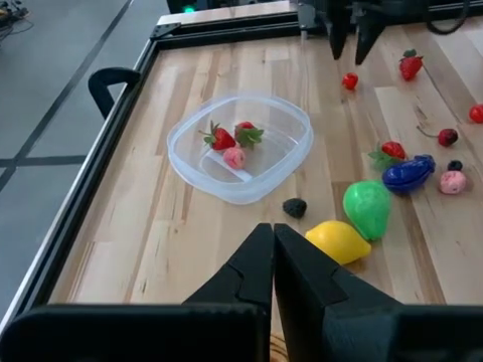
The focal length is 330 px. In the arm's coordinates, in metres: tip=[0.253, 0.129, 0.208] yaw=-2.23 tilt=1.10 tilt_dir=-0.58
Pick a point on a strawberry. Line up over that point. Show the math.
Strawberry: at (217, 139)
Going straight down, the gripper lands: below the image
Gap right in the image ~ -0.089 m
Gap up in the image ~ 0.311 m
Image right, in the arm's axes = (cos(yaw), sin(yaw)) = (cos(-2.23), sin(-2.23)) = (-0.612, -0.790)
Image up, in the arm's axes = (-sin(yaw), cos(yaw)) = (0.790, -0.612)
Move = gap right * image right + gap up * image up = -0.089 * (-0.612, -0.790) + 0.311 * (0.790, -0.612) = (0.300, -0.120) m
Goal = tip + move = (0.253, 0.129) + (0.300, -0.120) = (0.553, 0.009) m
Distance to move = sqrt(0.300**2 + (-0.120)**2) = 0.323 m
Lined up before moving (within 0.02 m)? 0.323 >= 0.02, so no
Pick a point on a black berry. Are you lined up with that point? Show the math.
Black berry: at (296, 206)
Going straight down, the gripper lands: below the image
Gap right in the image ~ 0.013 m
Gap up in the image ~ 0.178 m
Image right, in the arm's axes = (cos(yaw), sin(yaw)) = (cos(-2.23), sin(-2.23)) = (-0.612, -0.790)
Image up, in the arm's axes = (-sin(yaw), cos(yaw)) = (0.790, -0.612)
Move = gap right * image right + gap up * image up = 0.013 * (-0.612, -0.790) + 0.178 * (0.790, -0.612) = (0.133, -0.119) m
Goal = tip + move = (0.253, 0.129) + (0.133, -0.119) = (0.386, 0.010) m
Distance to move = sqrt(0.133**2 + (-0.119)**2) = 0.178 m
Lined up (within 0.02 m)? 0.178 >= 0.02, so no
